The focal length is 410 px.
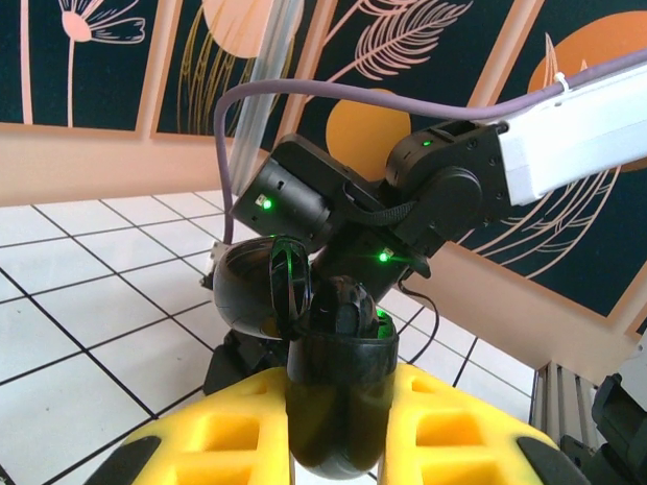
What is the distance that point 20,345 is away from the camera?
36.4 centimetres

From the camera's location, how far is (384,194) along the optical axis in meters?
0.291

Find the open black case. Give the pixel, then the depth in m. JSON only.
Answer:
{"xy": [306, 302], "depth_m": 0.078}

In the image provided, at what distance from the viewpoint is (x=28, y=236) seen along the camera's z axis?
0.513 m

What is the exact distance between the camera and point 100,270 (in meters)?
0.501

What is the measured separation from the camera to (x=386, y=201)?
0.276m

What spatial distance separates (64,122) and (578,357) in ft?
2.895

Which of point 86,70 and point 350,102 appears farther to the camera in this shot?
point 350,102

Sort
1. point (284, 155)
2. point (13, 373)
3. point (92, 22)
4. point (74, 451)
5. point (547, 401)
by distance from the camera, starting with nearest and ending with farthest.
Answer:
1. point (284, 155)
2. point (74, 451)
3. point (13, 373)
4. point (92, 22)
5. point (547, 401)

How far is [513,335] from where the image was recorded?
73.0 centimetres

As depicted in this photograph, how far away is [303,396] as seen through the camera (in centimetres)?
7.2

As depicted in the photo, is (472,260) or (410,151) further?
(472,260)

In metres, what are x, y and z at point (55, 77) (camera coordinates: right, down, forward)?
(-0.356, -0.219, 0.545)

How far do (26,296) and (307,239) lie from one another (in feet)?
1.117

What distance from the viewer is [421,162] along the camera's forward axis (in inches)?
9.53

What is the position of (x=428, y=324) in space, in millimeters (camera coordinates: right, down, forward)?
(171, 134, 670)

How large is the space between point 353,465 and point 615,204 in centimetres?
71.6

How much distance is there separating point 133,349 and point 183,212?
36.9cm
